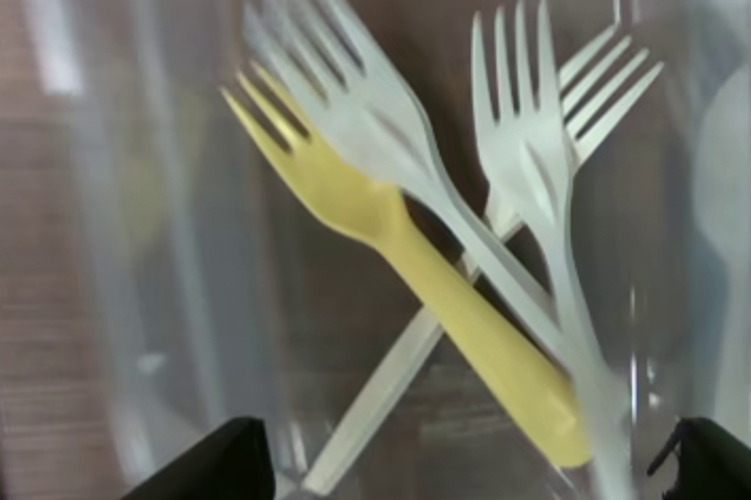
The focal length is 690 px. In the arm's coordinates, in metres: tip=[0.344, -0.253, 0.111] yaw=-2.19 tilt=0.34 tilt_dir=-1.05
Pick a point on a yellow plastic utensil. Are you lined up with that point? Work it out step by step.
Yellow plastic utensil: pixel (357, 204)
Going straight down, the gripper lands at: (419, 261)
Error right in the image ≈ -0.019 m
Error up in the image ≈ 0.017 m
Image right, in the arm's axes = (cos(yaw), sin(yaw)) = (cos(-2.19), sin(-2.19)) = (-0.580, -0.814)
Image up, in the arm's axes = (-sin(yaw), cos(yaw)) = (0.814, -0.580)
Move = error right × image right + error up × image up = -0.019 × (-0.580, -0.814) + 0.017 × (0.814, -0.580) = (0.025, 0.006) m
Target = tip + move = (0.344, -0.253) + (0.025, 0.006) = (0.369, -0.247) m
Length of the move = √(0.025² + 0.006²) = 0.026 m
Lined up (within 0.02 m)? 0.026 ≥ 0.02, so no
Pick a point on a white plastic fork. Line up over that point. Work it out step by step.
White plastic fork: pixel (522, 132)
Going straight down, the gripper lands at: (419, 261)
Error right in the image ≈ 0.032 m
Error up in the image ≈ 0.038 m
Image right, in the arm's axes = (cos(yaw), sin(yaw)) = (cos(-2.19), sin(-2.19)) = (-0.580, -0.814)
Image up, in the arm's axes = (-sin(yaw), cos(yaw)) = (0.814, -0.580)
Move = error right × image right + error up × image up = 0.032 × (-0.580, -0.814) + 0.038 × (0.814, -0.580) = (0.012, -0.048) m
Target = tip + move = (0.344, -0.253) + (0.012, -0.048) = (0.356, -0.301) m
Length of the move = √(0.012² + (-0.048)²) = 0.049 m
Lined up already (within 0.02 m)? 0.049 ≥ 0.02, so no
